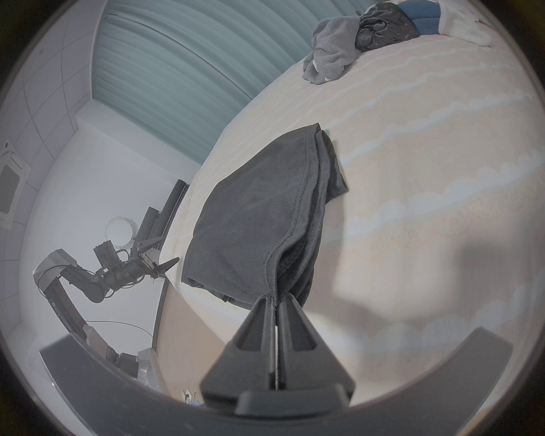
If I drew a straight line from the spot at pixel [229, 138] to the spot at pixel [331, 117], how long would it be in mm? Return JSON. -> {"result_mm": 702}
Give me the range from the camera to the spot at pixel [217, 319]. Use mm. Return JSON. -> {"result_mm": 166}
Guess how far the spot at pixel [229, 138] is from the lens. Use mm. Return JSON. -> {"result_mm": 728}
How far does the spot at pixel [322, 90] lie from the point of view of this shot in mm? Return JSON. -> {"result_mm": 231}
Give me the depth of the spot at pixel [334, 232]. Use mm. Return JSON. -> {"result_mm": 109}
